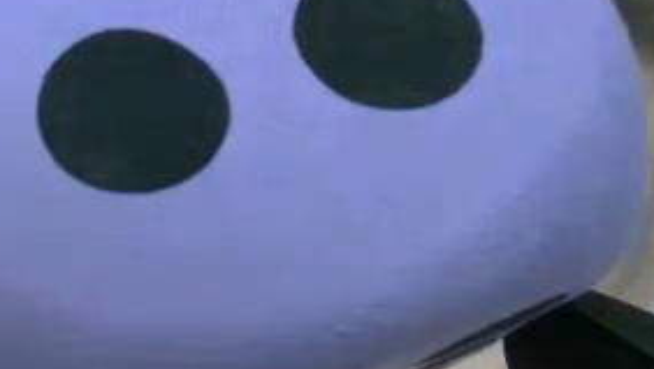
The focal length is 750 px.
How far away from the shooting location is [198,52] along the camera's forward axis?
0.226 ft

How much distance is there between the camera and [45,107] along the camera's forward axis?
0.065 meters

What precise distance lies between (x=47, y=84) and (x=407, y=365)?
42 millimetres

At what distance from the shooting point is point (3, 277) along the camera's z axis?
0.060m

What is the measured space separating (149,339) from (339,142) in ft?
0.079

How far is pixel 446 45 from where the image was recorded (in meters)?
0.073

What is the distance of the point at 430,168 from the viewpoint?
7.0 centimetres

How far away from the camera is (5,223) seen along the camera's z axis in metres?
0.061

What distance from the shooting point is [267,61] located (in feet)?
0.229

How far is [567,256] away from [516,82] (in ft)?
0.054

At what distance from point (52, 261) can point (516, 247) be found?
1.59 inches

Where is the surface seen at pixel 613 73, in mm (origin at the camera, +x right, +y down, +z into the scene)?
(27, -11, 77)

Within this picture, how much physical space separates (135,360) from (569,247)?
40 mm

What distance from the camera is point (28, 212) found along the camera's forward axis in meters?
0.062

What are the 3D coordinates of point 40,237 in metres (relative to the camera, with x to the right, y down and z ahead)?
(-0.024, 0.005, 0.061)

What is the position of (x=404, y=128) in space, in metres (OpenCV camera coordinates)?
(0.007, -0.005, 0.070)

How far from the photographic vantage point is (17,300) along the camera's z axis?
0.197ft
